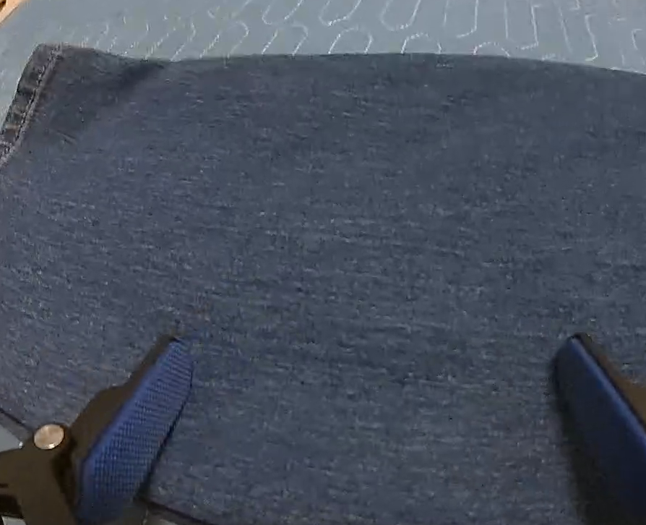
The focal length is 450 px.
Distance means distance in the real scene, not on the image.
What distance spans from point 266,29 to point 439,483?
0.266 metres

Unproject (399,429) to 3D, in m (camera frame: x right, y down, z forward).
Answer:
(0.017, 0.040, 0.099)

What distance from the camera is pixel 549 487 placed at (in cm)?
8.3

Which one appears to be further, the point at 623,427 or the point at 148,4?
the point at 148,4

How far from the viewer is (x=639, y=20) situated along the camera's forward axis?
10.58 inches

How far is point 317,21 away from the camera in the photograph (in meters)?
0.258

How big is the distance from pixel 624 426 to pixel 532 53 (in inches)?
9.67

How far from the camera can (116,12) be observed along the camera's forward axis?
291 mm

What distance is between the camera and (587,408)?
0.083m

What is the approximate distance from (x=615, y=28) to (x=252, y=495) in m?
0.376

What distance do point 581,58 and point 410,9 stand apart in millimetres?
121

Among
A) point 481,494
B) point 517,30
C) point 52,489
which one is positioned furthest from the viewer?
point 517,30

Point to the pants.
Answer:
(378, 262)

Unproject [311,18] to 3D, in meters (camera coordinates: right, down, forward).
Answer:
(-0.011, -0.158, 0.261)

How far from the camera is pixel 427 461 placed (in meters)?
0.094

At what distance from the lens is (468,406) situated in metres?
0.100

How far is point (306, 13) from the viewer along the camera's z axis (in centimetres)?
26.5

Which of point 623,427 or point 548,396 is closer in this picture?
point 623,427
